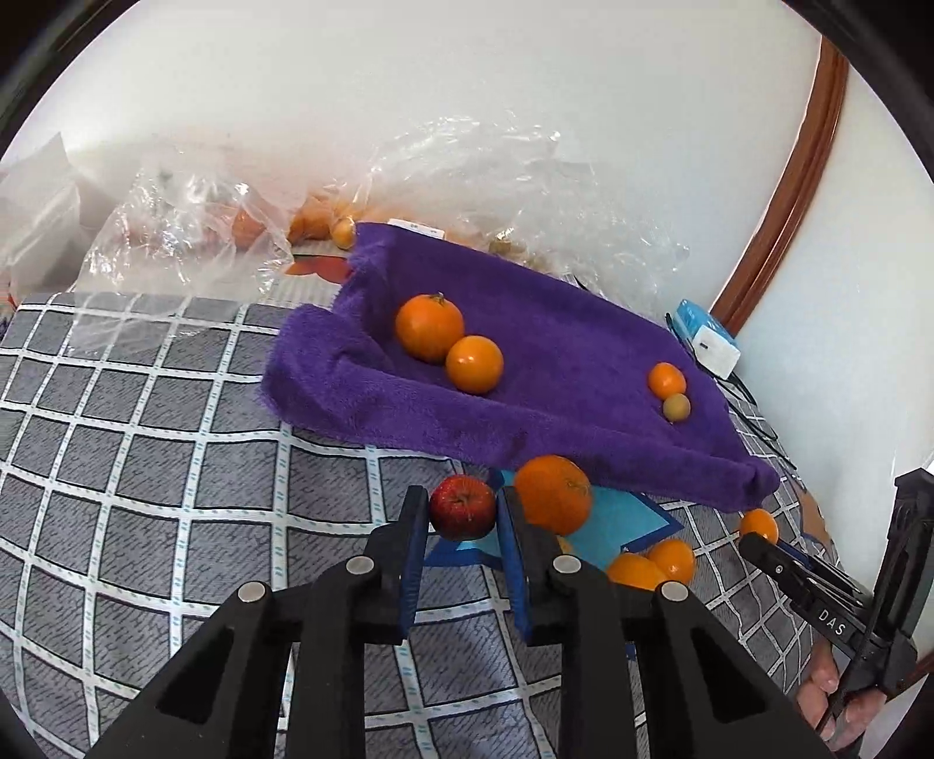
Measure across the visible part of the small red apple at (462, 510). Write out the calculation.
True size ~ 2.2 cm
Opposite edges: (462, 475), (462, 540)
Apparent size = 540 - 475 = 65 px
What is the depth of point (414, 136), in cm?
28.9
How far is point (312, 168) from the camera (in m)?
0.319
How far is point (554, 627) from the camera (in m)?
0.064
